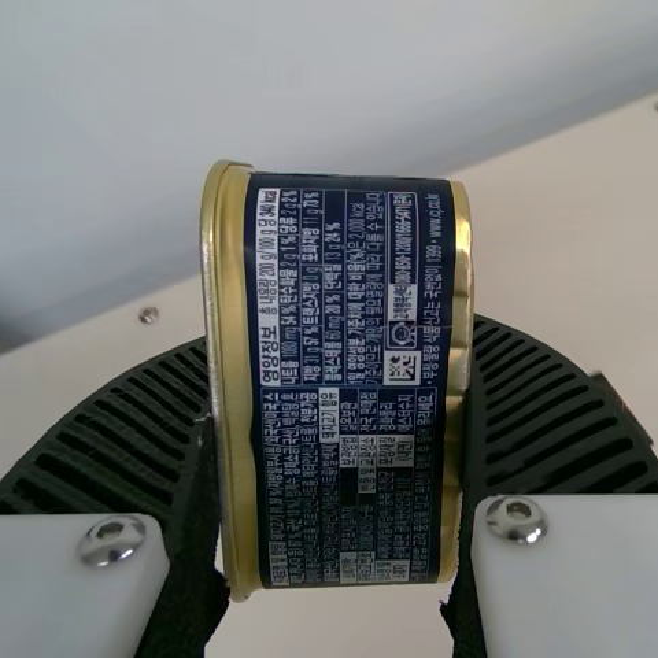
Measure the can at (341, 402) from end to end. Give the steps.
Actual size ≈ 8.1 cm
Edges: (334, 176), (347, 584)
Size in the image = √((347 - 334)² + (584 - 176)²) = 408 px
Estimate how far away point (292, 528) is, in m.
0.10
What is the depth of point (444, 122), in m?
0.44
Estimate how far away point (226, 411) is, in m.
0.10
